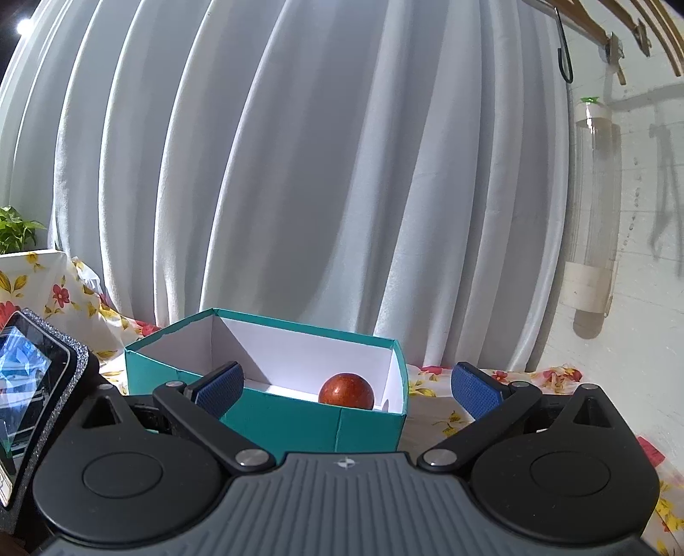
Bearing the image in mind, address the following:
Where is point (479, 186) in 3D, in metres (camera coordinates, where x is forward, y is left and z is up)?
(0.558, -0.260, 0.196)

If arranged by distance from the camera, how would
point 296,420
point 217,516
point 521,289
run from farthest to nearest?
point 521,289
point 296,420
point 217,516

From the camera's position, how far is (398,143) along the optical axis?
55.3 centimetres

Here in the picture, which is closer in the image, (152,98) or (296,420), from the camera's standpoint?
(296,420)

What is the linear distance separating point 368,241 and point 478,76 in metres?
0.415

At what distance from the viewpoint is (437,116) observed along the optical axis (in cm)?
52.8

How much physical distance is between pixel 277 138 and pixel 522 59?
22.75 inches

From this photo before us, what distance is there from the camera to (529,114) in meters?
0.545

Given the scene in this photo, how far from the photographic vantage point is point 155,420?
7.7cm

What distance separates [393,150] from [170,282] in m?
0.490

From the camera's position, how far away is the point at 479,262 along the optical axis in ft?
1.920

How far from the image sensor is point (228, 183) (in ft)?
1.661

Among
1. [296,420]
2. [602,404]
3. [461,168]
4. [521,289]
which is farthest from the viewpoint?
[521,289]

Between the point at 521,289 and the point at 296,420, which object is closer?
the point at 296,420

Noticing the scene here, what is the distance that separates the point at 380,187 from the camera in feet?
1.835

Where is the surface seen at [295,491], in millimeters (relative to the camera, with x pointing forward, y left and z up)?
(47, 9, -35)

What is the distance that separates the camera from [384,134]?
0.536 m

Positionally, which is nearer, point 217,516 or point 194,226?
point 217,516

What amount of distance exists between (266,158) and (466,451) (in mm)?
559

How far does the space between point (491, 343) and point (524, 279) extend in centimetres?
16.0

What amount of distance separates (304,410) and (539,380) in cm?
51.0

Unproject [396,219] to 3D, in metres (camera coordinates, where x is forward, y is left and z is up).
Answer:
(0.584, -0.096, 0.129)

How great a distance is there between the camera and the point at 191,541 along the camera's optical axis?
0.032 m
